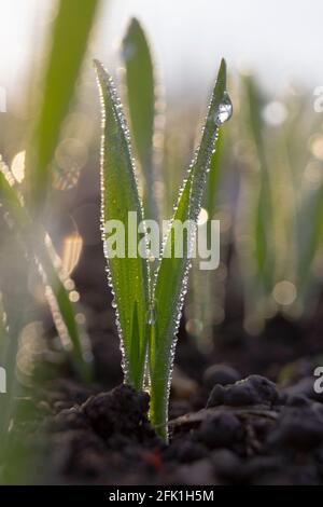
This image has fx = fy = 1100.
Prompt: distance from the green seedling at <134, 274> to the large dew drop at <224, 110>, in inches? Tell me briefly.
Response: approx 1.4 inches

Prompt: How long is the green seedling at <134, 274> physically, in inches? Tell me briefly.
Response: Around 2.6 inches, longest side.

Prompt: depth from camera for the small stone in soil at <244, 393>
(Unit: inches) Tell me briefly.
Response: The camera is 7.9 inches from the small stone in soil at <244, 393>.

